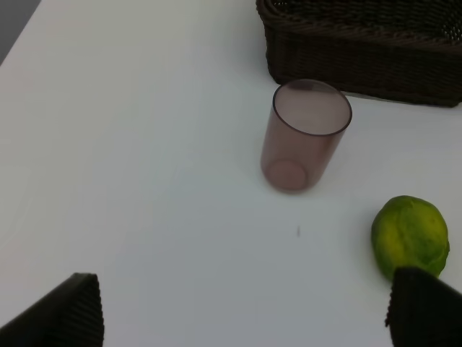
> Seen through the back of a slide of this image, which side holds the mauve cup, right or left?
left
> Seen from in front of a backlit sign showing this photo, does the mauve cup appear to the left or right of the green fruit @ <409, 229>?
left
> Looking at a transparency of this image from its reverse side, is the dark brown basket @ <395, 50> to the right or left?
left
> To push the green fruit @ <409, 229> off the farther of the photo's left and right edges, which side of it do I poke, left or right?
right
